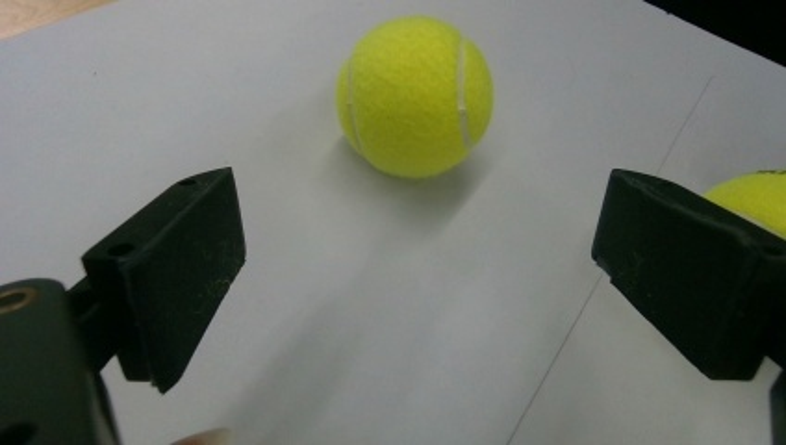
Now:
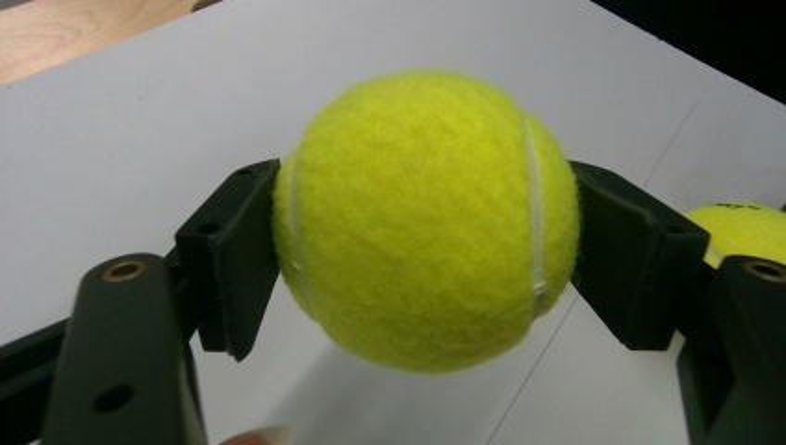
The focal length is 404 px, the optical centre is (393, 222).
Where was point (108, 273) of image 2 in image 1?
on the gripper
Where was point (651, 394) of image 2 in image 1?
[693, 393]
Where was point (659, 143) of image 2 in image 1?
[676, 117]
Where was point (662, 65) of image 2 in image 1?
[672, 39]
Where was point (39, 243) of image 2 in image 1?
out of view
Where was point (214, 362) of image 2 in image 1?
hidden
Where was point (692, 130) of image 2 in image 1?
[711, 103]
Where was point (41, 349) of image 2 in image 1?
on the gripper
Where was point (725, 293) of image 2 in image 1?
on the gripper
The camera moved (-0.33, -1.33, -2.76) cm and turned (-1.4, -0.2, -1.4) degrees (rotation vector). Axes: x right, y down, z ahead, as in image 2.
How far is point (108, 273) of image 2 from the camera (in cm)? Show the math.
Same point in image 1: it moves with the camera, so can't triangulate
Depth: about 7.2 cm
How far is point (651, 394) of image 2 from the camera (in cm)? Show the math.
Same point in image 1: (693, 393)
Lens distortion: small
Corrected for the turn = (693, 393) rotated by (1.4, 0.2, 1.4) degrees = (688, 389)
Disparity in x = 688 - 651 = 37 px
Pixels from centre = 688 - 393 = 295 px
Depth = (focal length * move right - pixels from centre * move ahead) / disparity = (404 * (-0.33) - 295 * (-2.76)) / 37 = (-133.32 - (-814.2)) / 37 = 680.88 / 37 = 18.4 cm
